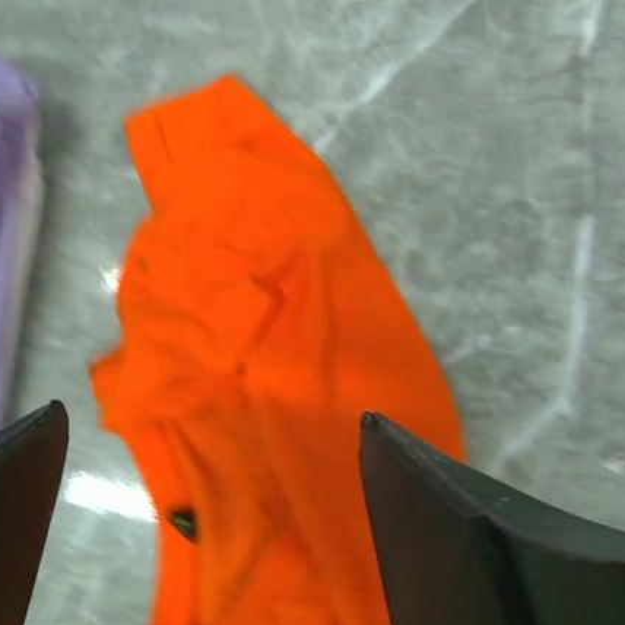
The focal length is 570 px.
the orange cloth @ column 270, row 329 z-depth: 28 centimetres.
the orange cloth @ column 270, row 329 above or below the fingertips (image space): Above.
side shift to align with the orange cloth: 2 centimetres to the right.
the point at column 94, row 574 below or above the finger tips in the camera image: Below.
